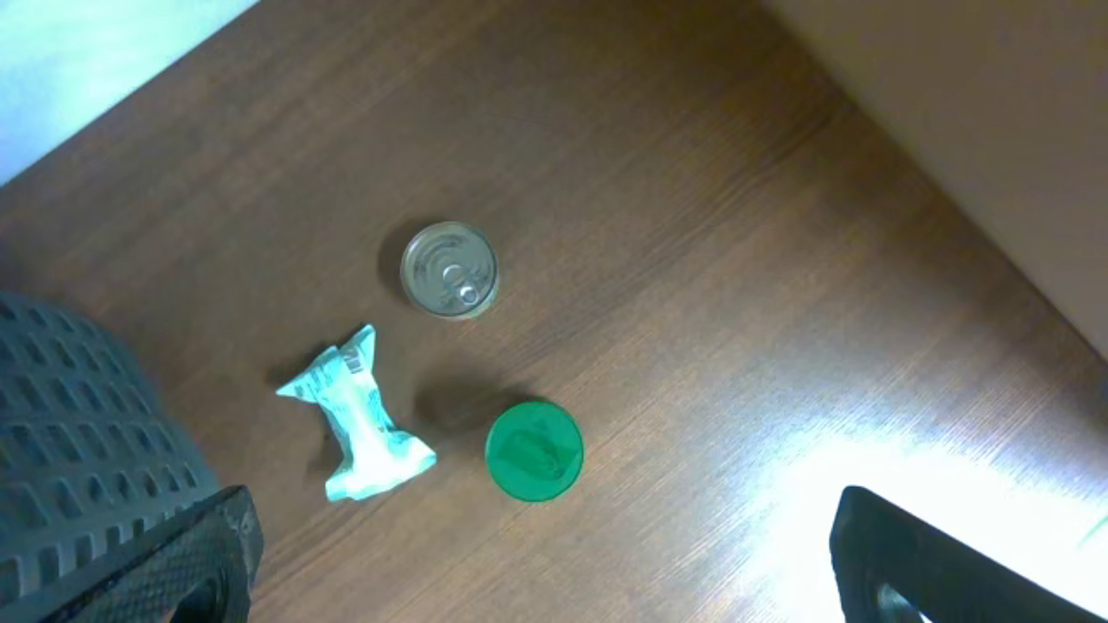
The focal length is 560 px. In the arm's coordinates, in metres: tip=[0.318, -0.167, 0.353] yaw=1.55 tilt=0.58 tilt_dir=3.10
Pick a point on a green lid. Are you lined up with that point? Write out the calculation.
Green lid: pixel (537, 443)
Going straight down, the gripper lands at: (544, 428)
Offset right in the picture ≈ -0.004 m
Offset up in the picture ≈ -0.010 m
Picture right, in the arm's axes = (cos(yaw), sin(yaw)) = (cos(1.55), sin(1.55)) = (0.021, 1.000)
Picture up, in the arm's axes = (-sin(yaw), cos(yaw)) = (-1.000, 0.021)
Move = offset right × picture right + offset up × picture up = -0.004 × (0.021, 1.000) + (-0.010) × (-1.000, 0.021) = (0.010, -0.004) m
Target = tip + move = (0.318, -0.167) + (0.010, -0.004) = (0.328, -0.171) m
Distance to move = √(0.010² + (-0.004)²) = 0.011 m
Lined up (within 0.02 m)? 0.011 < 0.02, so yes
